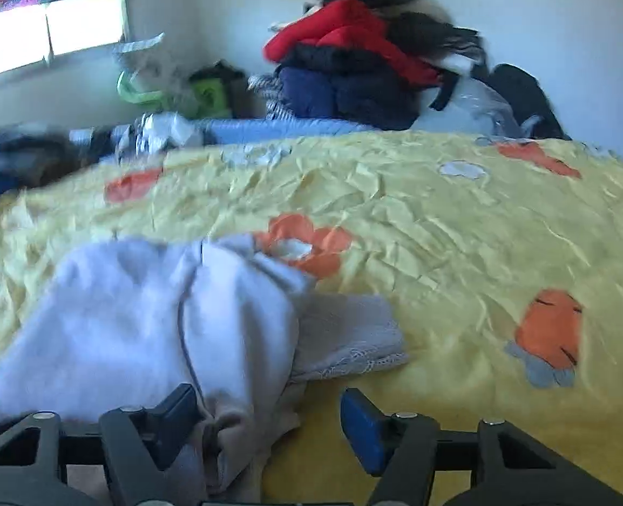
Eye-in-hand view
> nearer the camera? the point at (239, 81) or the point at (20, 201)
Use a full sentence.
Weighing the point at (239, 81) against the point at (20, 201) for camera distance, the nearer is the point at (20, 201).
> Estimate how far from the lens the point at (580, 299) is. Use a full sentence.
The point at (580, 299) is at a depth of 23.3 centimeters.
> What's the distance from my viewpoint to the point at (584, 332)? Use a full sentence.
From where the picture was taken, the point at (584, 332) is about 20.5 centimeters away.
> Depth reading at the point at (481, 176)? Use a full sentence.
From the lens, the point at (481, 176) is about 45.2 centimeters away.
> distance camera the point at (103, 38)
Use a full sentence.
The estimated depth of the point at (103, 38) from the camera is 192.1 centimeters.
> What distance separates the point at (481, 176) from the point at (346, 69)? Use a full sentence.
The Euclidean distance from the point at (481, 176) to the point at (346, 69) measures 104.8 centimeters.
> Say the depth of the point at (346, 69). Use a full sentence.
The z-distance from the camera to the point at (346, 69) is 133.4 centimeters.
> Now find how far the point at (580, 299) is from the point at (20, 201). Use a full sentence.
The distance of the point at (20, 201) from the point at (580, 299) is about 73.0 centimeters.
